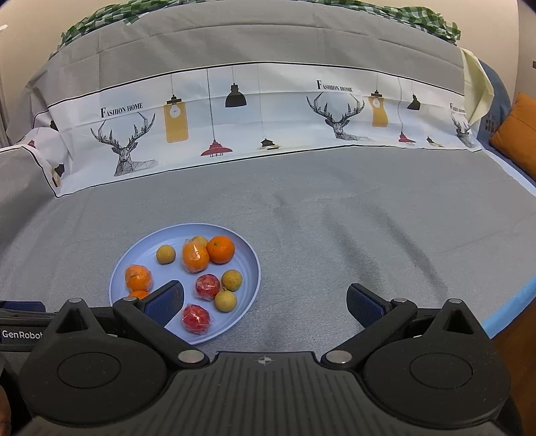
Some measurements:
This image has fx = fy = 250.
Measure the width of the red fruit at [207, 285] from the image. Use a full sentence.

The red fruit at [207, 285] measures 1.2 in across.

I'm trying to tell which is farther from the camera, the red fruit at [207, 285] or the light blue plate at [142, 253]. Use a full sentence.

Of the red fruit at [207, 285] and the light blue plate at [142, 253], the one with the larger depth is the light blue plate.

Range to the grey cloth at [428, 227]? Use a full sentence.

Looking through the camera, the grey cloth at [428, 227] is about 14.8 in away.

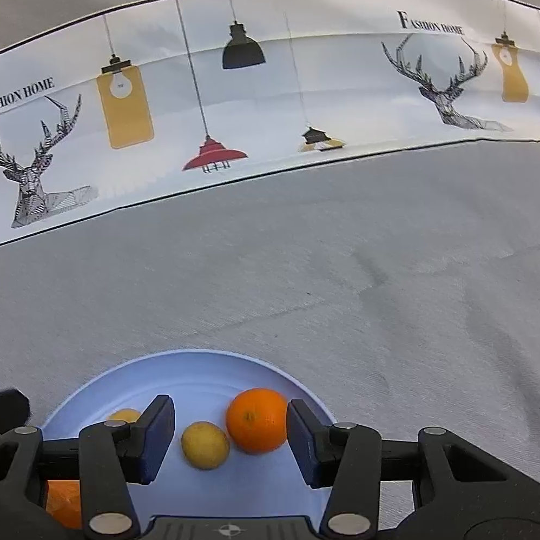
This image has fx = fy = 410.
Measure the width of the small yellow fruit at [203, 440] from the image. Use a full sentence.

The small yellow fruit at [203, 440] measures 1.1 in across.

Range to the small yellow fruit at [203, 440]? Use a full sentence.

Looking through the camera, the small yellow fruit at [203, 440] is about 8.6 in away.

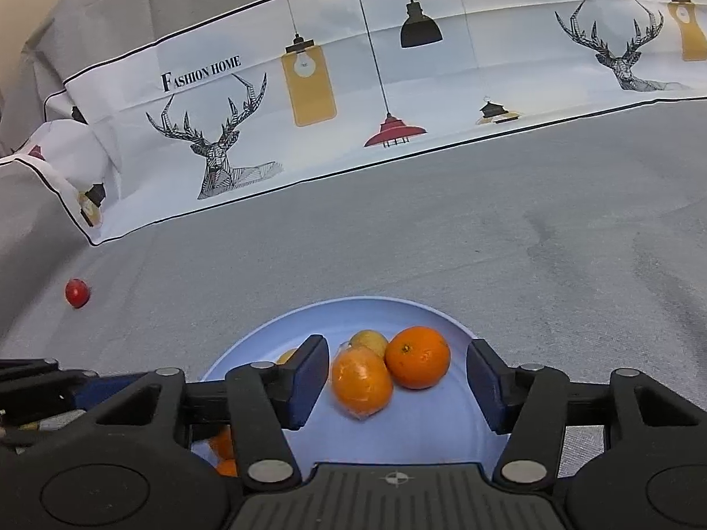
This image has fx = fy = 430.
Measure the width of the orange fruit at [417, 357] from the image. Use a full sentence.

The orange fruit at [417, 357] measures 1.5 in across.

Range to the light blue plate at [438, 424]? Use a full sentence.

Looking through the camera, the light blue plate at [438, 424] is about 9.0 in away.

